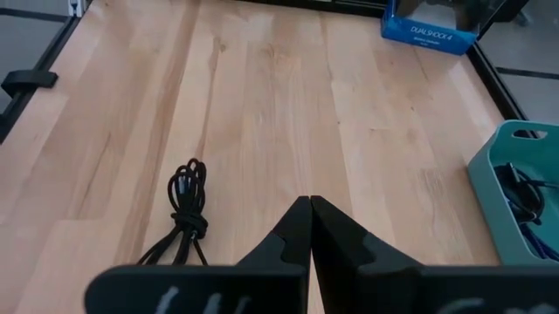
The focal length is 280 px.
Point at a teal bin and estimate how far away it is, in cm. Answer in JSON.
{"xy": [533, 153], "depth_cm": 39.0}
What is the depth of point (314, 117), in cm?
41.5
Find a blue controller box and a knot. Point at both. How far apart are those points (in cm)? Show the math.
Blue controller box: at (435, 24), depth ≈ 51.7 cm
Knot: at (187, 219), depth ≈ 27.9 cm
Gap across the image ≈ 48.6 cm
Depth gap = 51.7 − 27.9 = 23.8 cm
Total distance = √(gap across the image² + depth gap²) = √(48.6² + 23.8²) = 54.1 cm
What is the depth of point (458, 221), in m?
0.355
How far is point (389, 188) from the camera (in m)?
0.367
